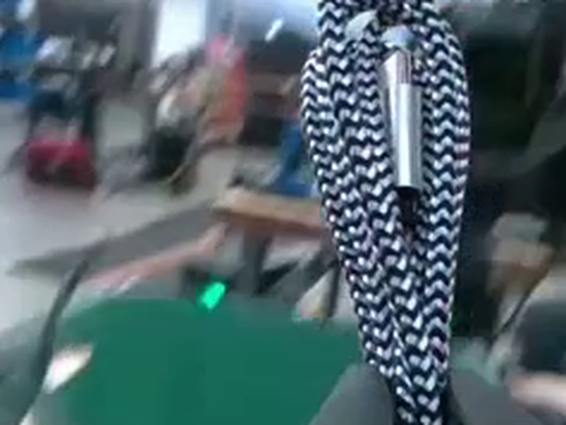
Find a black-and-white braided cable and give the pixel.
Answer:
(395, 125)

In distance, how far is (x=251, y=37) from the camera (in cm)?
525.9

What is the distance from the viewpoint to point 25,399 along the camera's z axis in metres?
0.267

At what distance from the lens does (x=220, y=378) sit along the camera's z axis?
1.920 ft

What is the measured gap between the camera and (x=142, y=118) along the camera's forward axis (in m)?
5.441

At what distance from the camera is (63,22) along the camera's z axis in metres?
5.341

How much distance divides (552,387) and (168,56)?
488.6cm

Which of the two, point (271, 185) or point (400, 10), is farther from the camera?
point (271, 185)

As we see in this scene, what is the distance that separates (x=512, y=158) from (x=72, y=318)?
0.309 m

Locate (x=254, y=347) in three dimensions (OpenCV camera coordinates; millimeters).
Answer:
(-20, 102, 579)

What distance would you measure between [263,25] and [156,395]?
4.840m

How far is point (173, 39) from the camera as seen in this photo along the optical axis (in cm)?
532.1

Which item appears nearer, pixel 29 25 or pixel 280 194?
pixel 280 194

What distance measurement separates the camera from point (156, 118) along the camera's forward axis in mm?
5429

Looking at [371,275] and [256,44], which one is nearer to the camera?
[371,275]

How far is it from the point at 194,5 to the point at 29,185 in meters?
1.621

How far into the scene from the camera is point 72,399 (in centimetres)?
52.8

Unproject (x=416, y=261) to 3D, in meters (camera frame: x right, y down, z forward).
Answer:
(0.018, 0.007, 0.102)
